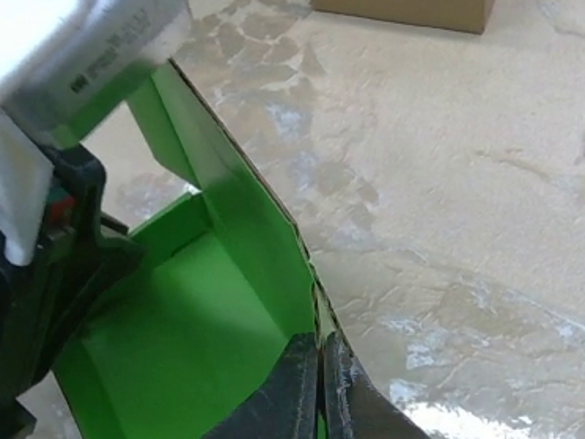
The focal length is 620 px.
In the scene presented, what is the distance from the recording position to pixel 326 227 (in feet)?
0.898

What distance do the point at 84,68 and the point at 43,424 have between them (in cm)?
19.6

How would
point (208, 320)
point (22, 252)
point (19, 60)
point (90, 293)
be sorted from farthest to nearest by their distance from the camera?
point (208, 320) > point (90, 293) > point (22, 252) > point (19, 60)

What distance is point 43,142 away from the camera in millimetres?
117

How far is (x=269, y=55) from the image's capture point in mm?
330

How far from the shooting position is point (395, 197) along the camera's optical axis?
27.3 centimetres

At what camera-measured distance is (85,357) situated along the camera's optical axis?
0.833 ft

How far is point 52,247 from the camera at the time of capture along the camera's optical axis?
5.84 inches

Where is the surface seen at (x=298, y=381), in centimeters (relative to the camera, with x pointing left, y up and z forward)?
(-0.1, -2.9, 10.8)

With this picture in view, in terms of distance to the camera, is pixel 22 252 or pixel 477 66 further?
pixel 477 66

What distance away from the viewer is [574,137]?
268 millimetres

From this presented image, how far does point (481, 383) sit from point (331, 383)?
0.458 ft

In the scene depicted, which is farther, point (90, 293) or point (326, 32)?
point (326, 32)

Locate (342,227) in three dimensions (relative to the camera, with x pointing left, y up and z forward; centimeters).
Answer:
(-2.2, -0.4, 27.2)

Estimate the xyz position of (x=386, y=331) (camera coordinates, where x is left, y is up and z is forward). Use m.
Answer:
(-0.038, -0.045, 0.245)

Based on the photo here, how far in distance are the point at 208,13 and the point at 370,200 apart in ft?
0.507

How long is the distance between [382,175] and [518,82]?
0.257 ft

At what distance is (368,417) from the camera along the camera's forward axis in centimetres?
9.0

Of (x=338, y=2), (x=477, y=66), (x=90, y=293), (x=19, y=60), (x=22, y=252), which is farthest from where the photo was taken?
(x=338, y=2)

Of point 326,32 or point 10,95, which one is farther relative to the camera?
point 326,32

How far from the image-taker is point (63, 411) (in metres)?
0.259

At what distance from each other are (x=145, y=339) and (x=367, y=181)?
0.387 feet

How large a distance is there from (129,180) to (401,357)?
160mm
